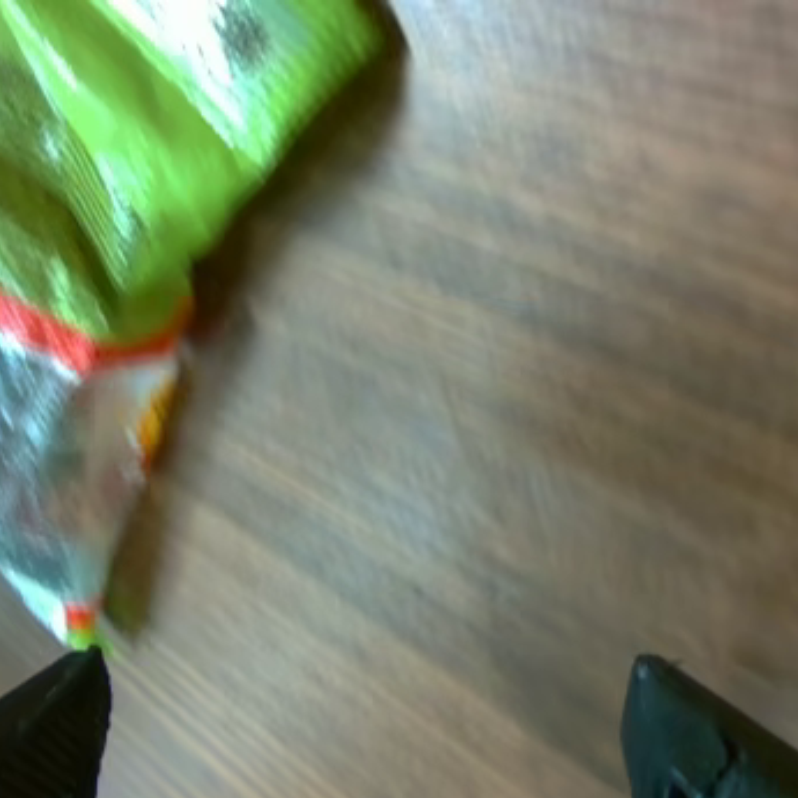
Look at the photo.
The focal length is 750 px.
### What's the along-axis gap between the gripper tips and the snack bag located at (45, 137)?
The snack bag located at (45, 137): 5.3 cm.

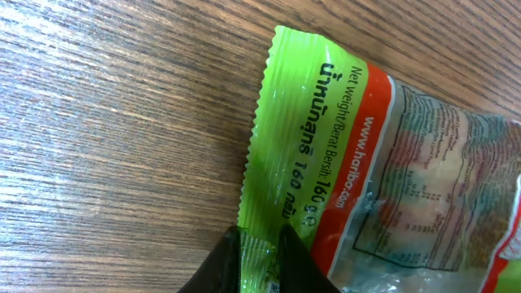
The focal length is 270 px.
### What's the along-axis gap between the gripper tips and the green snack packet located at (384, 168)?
The green snack packet located at (384, 168): 0.7 cm.

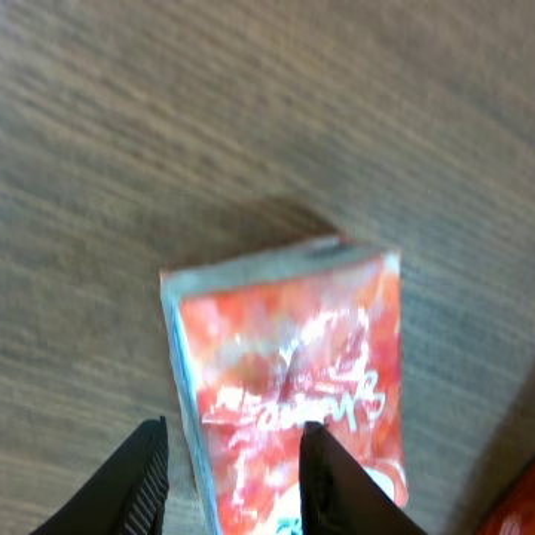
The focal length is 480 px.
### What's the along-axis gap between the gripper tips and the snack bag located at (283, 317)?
The snack bag located at (283, 317): 1.6 cm.

